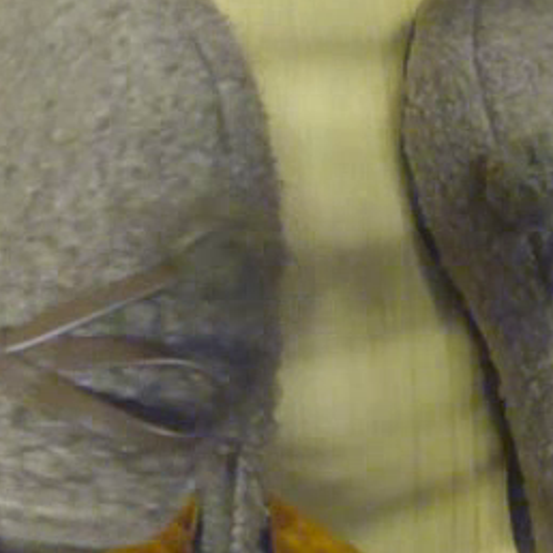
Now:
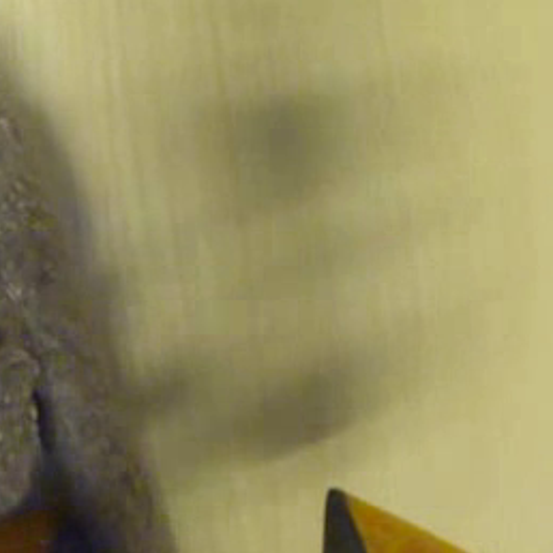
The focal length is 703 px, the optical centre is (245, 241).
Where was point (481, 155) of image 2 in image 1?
out of view
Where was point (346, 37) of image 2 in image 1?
out of view
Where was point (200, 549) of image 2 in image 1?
out of view
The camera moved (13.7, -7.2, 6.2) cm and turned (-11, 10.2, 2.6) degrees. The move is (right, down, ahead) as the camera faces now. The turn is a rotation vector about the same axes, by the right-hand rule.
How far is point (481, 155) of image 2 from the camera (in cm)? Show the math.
Match in image 1: out of view, so can't triangulate
Depth ≈ 23.4 cm
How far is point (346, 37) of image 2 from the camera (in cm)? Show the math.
Match in image 1: out of view, so can't triangulate
Depth ≈ 21.7 cm
